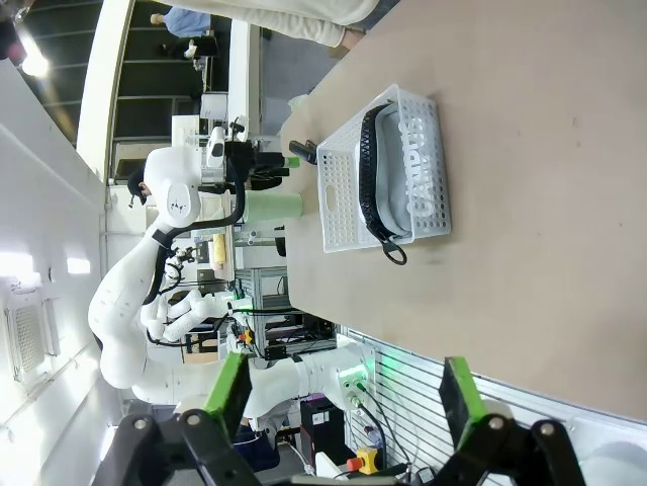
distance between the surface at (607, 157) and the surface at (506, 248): 7.4 inches
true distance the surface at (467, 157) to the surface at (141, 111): 178.5 inches
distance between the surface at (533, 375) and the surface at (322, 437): 34.1 inches
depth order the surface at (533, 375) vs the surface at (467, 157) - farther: the surface at (467, 157)
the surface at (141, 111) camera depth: 156.1 inches
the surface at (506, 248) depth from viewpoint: 16.9 inches
